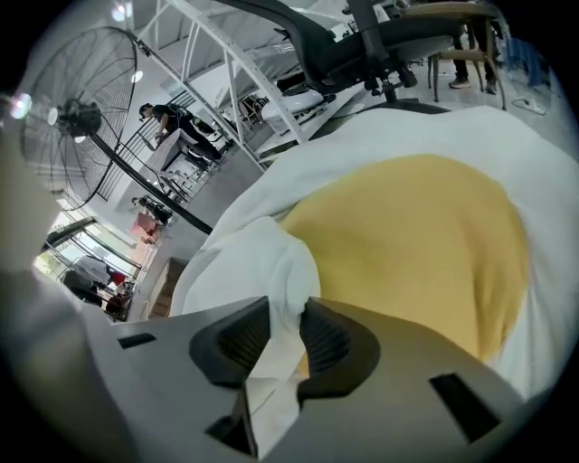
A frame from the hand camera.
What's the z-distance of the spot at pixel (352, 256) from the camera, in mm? 172 mm.
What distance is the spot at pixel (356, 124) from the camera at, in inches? 10.0 in.
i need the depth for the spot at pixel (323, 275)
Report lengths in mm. 183 mm.
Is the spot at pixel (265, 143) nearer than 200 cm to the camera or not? Yes.
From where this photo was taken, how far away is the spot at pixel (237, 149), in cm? 103.3 cm.
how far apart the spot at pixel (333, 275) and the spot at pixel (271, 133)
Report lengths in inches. 54.5 in.
